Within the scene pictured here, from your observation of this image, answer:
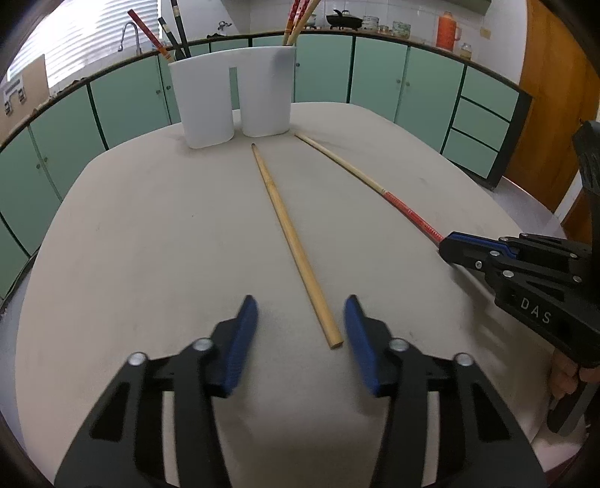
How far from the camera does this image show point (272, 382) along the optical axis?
9.7 centimetres

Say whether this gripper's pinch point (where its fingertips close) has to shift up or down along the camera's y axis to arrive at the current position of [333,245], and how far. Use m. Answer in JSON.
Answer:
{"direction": "up", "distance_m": 0.035}

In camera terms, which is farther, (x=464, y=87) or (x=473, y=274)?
(x=464, y=87)

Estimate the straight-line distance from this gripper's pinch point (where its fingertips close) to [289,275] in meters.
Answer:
0.020

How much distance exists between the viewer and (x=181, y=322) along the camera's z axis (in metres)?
0.115

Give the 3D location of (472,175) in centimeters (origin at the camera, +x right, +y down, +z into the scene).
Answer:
(117.7, -49.1, 121.4)

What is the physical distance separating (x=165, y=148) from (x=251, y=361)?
30.9 centimetres

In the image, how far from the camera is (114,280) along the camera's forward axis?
0.129 metres

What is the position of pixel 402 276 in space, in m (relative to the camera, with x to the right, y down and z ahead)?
(0.065, 0.019, 0.138)

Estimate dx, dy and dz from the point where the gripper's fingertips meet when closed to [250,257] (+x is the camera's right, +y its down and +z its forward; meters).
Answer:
(-0.033, -0.028, 0.017)

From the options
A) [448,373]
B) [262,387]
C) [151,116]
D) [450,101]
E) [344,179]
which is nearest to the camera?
[448,373]

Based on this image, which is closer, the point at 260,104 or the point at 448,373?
the point at 448,373

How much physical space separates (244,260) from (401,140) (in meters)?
0.280

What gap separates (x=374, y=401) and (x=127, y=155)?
1.397 ft

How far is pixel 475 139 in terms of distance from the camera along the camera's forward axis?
103.8 centimetres

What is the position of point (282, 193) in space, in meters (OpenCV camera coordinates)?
(-0.016, -0.045, 0.191)

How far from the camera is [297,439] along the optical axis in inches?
3.08

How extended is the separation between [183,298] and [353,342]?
0.100m

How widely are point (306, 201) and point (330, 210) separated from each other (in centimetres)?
2.2

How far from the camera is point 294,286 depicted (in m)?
0.133

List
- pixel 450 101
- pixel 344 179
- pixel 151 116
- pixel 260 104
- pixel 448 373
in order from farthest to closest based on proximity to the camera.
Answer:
pixel 151 116 → pixel 450 101 → pixel 260 104 → pixel 344 179 → pixel 448 373

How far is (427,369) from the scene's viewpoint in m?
0.064

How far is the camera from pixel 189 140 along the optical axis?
25.0 centimetres

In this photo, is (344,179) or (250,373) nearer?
(250,373)

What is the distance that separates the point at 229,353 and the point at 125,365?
4.2cm

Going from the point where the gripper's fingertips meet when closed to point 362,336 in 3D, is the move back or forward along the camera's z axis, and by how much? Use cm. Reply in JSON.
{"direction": "back", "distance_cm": 4.5}

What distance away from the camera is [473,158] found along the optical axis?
113.2 cm
